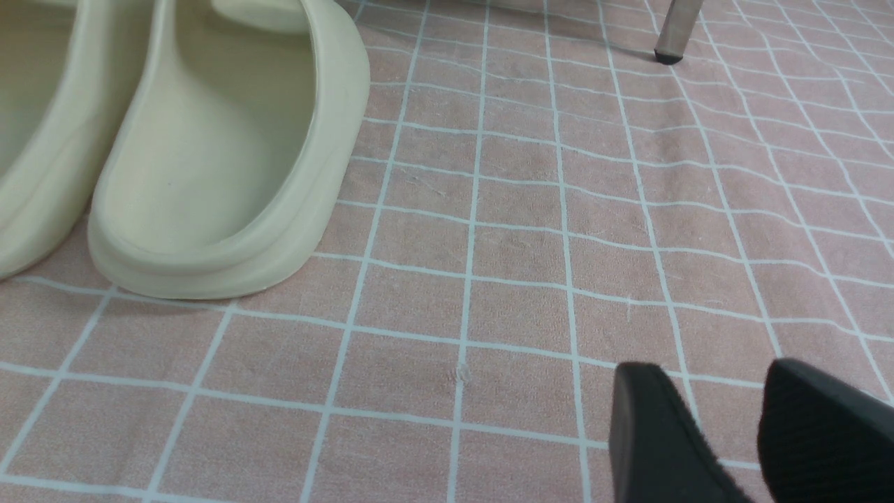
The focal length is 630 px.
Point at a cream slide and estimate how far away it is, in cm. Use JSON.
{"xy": [223, 154], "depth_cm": 32.3}
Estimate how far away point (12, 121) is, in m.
0.329
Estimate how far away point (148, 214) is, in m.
0.285
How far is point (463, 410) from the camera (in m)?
0.244
